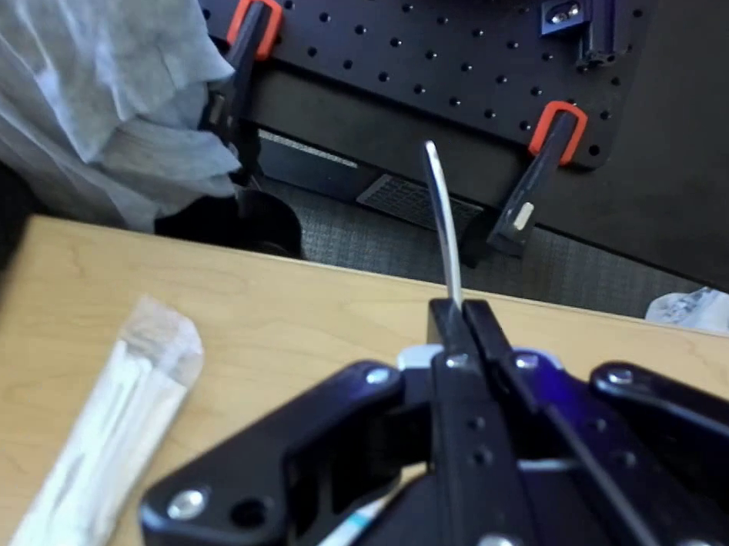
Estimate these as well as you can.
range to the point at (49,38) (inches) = 9
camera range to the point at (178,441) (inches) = 14
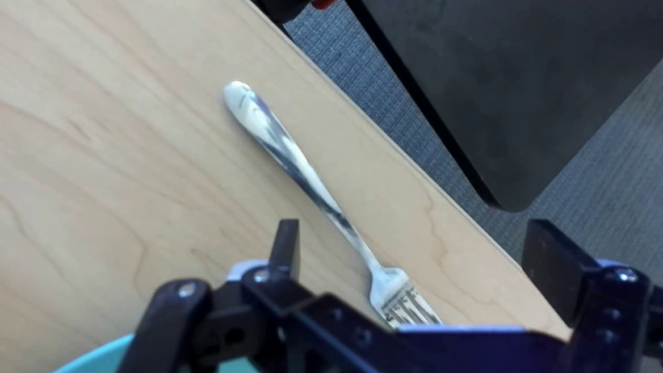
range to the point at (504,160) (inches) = 11
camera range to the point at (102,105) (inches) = 6
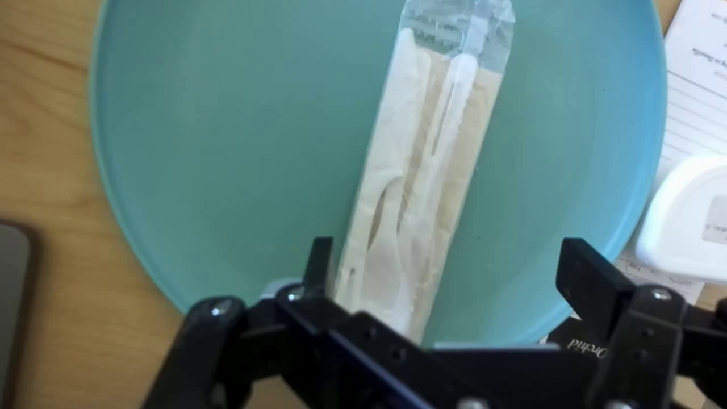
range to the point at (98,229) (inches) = 8
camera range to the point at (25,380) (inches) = 8
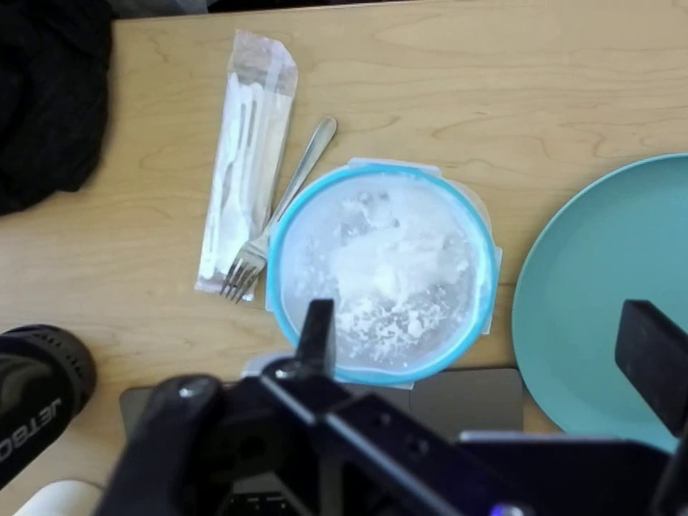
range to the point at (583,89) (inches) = 16
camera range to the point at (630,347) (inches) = 6
